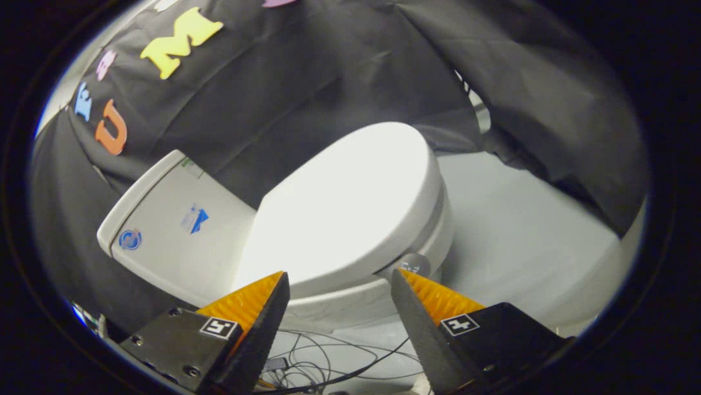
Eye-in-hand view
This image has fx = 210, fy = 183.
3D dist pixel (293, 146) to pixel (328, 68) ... 48 centimeters
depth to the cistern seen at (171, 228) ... 33 centimeters
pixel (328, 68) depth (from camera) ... 75 centimeters
